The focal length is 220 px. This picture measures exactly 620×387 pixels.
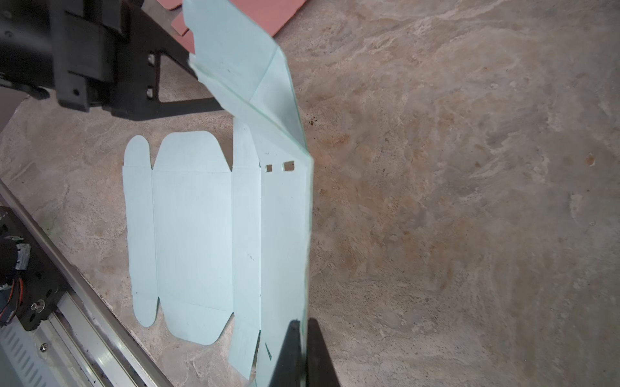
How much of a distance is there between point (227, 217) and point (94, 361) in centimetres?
25.9

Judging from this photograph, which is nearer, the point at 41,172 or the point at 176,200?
the point at 176,200

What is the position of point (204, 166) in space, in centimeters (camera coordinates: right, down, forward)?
(-9.4, -3.9, 21.7)

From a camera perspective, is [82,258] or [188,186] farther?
[82,258]

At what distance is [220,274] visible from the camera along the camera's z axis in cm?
21.4

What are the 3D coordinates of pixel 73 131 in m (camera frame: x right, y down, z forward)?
(-0.371, -0.120, 0.359)

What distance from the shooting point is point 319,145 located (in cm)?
25.7

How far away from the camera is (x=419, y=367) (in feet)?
0.640

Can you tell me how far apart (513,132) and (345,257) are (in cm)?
20.2

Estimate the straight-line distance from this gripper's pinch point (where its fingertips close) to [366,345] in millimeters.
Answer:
149

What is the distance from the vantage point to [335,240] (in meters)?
0.232

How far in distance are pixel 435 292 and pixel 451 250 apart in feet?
0.133

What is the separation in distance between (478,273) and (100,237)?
0.454m

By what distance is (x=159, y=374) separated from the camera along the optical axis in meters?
0.248

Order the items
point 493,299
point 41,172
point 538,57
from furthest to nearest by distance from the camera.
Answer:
point 41,172
point 538,57
point 493,299

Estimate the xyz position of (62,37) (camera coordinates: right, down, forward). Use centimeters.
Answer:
(-12.6, -8.6, 11.7)

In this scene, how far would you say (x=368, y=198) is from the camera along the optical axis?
23.3 centimetres

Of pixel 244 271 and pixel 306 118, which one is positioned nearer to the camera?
pixel 244 271

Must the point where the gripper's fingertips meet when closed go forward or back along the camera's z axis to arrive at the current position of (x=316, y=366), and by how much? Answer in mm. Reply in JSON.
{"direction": "back", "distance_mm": 27}

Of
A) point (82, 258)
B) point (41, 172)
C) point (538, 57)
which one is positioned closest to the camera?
point (538, 57)

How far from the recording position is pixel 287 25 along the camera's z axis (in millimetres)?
302

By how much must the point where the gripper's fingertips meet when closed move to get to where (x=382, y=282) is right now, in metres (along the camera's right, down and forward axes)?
(0.084, 0.019, 0.120)

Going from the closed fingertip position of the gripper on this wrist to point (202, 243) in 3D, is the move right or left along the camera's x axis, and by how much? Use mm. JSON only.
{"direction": "left", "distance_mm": 94}

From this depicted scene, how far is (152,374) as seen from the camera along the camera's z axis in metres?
0.249

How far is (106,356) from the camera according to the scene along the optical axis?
0.266 metres

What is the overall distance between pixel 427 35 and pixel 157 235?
370 mm

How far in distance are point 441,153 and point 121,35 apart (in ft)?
0.910
